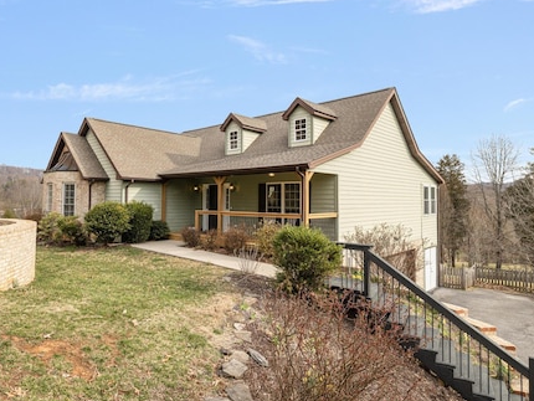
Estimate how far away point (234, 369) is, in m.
4.93
